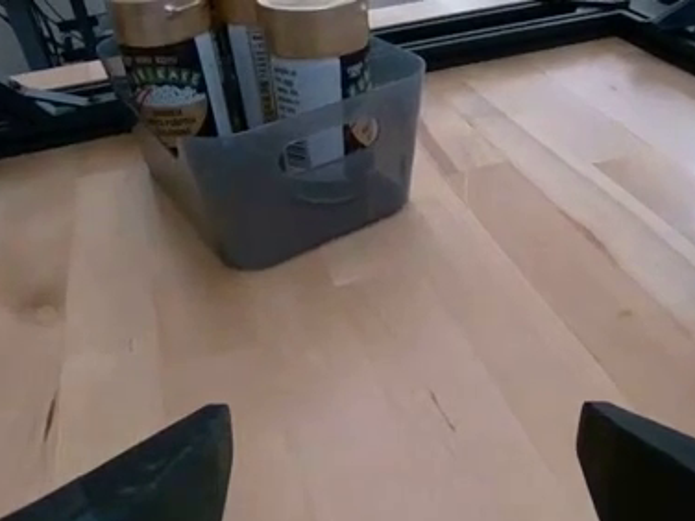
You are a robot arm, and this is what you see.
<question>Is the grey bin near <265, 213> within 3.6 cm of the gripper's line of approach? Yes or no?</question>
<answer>No.</answer>
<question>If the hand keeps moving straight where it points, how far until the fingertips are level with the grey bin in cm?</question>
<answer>22.3 cm.</answer>
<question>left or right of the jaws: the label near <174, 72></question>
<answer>Left.</answer>
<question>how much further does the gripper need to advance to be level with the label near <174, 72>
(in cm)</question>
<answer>27.4 cm.</answer>
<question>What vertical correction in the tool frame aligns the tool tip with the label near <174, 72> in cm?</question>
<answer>7.4 cm up.</answer>
